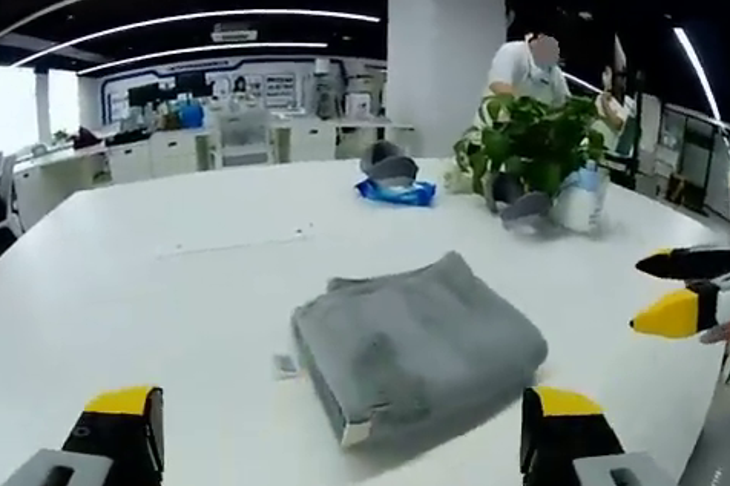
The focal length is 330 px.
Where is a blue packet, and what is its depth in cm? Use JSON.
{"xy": [419, 193], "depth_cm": 68.5}
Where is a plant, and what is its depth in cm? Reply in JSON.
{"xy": [525, 138], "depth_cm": 59.1}
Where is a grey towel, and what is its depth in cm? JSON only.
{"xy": [408, 350], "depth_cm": 24.0}
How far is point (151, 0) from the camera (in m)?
2.93
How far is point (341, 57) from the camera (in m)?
5.60
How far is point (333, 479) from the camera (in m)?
0.17
